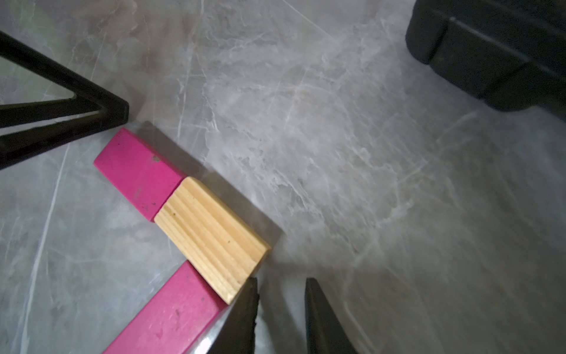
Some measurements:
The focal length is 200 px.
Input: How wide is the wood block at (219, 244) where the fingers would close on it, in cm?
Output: 3 centimetres
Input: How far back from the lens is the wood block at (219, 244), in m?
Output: 0.10 metres
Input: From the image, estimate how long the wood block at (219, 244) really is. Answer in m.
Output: 0.06 metres
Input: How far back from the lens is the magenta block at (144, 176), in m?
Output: 0.12 metres
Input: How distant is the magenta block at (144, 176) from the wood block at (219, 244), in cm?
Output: 6 centimetres
